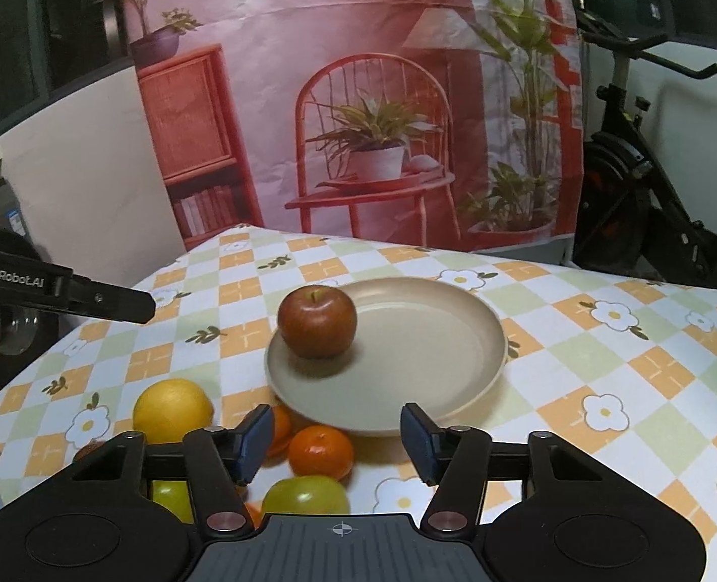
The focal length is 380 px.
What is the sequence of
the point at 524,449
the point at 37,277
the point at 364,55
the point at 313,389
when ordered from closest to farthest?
the point at 524,449 < the point at 37,277 < the point at 313,389 < the point at 364,55

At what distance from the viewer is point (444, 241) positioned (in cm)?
106.7

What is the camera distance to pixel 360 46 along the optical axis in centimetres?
76.3

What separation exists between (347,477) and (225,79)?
83.7 cm

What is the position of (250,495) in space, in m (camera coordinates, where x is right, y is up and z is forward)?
(-0.069, -0.131, 0.210)

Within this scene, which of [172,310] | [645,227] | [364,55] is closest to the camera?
[172,310]

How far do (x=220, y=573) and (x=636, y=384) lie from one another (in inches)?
12.63

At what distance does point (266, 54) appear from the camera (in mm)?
720

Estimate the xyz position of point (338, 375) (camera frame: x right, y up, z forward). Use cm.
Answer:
(-1.6, -6.8, 29.9)

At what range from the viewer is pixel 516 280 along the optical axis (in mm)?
405

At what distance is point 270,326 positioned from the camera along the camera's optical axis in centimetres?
38.1

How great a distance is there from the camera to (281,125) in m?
0.812

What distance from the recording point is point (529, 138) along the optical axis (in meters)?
0.976

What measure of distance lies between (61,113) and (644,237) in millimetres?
1940

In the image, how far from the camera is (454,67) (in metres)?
0.837

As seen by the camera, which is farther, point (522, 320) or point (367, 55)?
point (367, 55)

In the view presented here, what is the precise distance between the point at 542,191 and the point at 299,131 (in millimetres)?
758

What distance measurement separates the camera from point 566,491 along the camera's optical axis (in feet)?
0.184

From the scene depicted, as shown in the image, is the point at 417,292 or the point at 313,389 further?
the point at 417,292

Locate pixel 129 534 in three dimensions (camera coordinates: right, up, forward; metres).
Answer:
(-0.036, -0.038, 0.041)

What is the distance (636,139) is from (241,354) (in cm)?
124.8

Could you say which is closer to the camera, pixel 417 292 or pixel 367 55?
pixel 417 292

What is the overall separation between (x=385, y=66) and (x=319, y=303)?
76.2 centimetres
